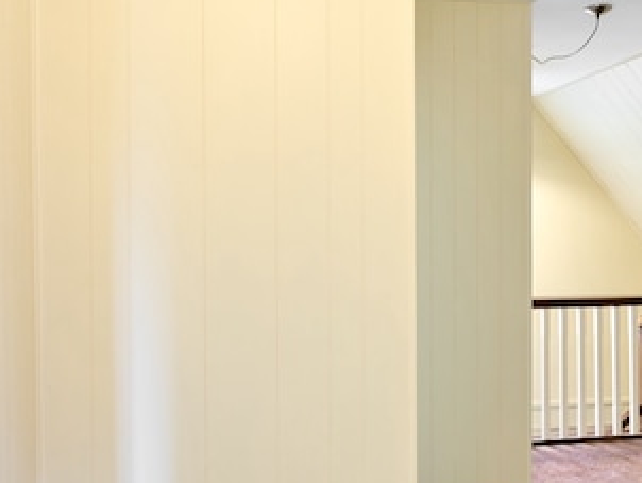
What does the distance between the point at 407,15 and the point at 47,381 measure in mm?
1473

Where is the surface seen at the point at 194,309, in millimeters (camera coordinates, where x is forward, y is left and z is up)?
(2144, 359, -194)

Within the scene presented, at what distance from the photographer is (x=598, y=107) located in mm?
5548

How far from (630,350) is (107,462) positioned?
4431 mm

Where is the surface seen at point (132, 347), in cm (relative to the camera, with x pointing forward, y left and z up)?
(211, 53, -30)

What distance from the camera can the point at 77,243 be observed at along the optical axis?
2.09 meters

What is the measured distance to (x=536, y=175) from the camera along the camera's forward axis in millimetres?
6339

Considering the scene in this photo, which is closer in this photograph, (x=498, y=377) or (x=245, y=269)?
(x=245, y=269)

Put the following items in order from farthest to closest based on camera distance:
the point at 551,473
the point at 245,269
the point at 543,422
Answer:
the point at 543,422
the point at 551,473
the point at 245,269

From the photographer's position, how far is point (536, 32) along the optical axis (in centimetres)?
437

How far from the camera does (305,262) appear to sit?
2221 mm

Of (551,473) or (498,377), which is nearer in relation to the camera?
(498,377)

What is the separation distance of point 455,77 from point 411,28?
4.50 ft

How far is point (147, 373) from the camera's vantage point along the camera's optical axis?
2.11 metres

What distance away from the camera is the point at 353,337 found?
225 cm

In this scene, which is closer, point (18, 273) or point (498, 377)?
point (18, 273)

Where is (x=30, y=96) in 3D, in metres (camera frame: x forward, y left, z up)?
(2.03, 0.77, 0.38)

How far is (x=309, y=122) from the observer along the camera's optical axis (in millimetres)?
2233

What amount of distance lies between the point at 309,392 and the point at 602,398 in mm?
3935

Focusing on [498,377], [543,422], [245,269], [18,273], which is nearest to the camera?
[18,273]

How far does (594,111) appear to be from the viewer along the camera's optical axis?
5625 millimetres

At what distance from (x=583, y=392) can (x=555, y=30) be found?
2525 mm

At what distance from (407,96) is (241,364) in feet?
3.05
